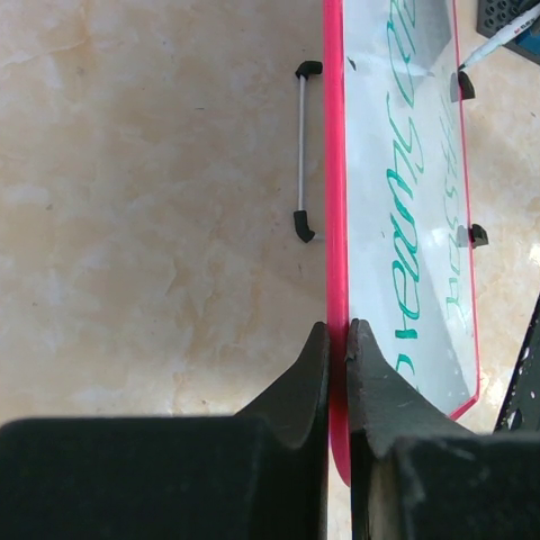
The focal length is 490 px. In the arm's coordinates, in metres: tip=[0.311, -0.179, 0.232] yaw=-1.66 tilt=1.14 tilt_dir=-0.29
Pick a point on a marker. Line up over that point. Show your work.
Marker: pixel (521, 23)
Going straight down, the gripper lands at: (222, 361)
Offset right in the image ≈ 0.173 m
Offset up in the image ≈ 0.233 m
Image right, in the arm's axes = (cos(yaw), sin(yaw)) = (cos(-1.66), sin(-1.66)) = (-0.089, -0.996)
Image up, in the arm's axes = (-sin(yaw), cos(yaw)) = (0.996, -0.089)
Move = offset right × image right + offset up × image up = 0.173 × (-0.089, -0.996) + 0.233 × (0.996, -0.089) = (0.217, -0.193) m
Goal = tip + move = (0.311, -0.179) + (0.217, -0.193) = (0.528, -0.372) m
Length of the move = √(0.217² + (-0.193)²) = 0.290 m
Lined up already (within 0.02 m)? 0.290 ≥ 0.02, so no
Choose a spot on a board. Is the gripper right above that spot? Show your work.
Board: pixel (395, 174)
Going straight down, the gripper lands at: (222, 361)
Offset right in the image ≈ 0.038 m
Offset up in the image ≈ 0.072 m
Image right, in the arm's axes = (cos(yaw), sin(yaw)) = (cos(-1.66), sin(-1.66)) = (-0.089, -0.996)
Image up, in the arm's axes = (-sin(yaw), cos(yaw)) = (0.996, -0.089)
Move = offset right × image right + offset up × image up = 0.038 × (-0.089, -0.996) + 0.072 × (0.996, -0.089) = (0.068, -0.044) m
Goal = tip + move = (0.311, -0.179) + (0.068, -0.044) = (0.379, -0.223) m
Length of the move = √(0.068² + (-0.044)²) = 0.081 m
Lined up (within 0.02 m)? 0.081 ≥ 0.02, so no
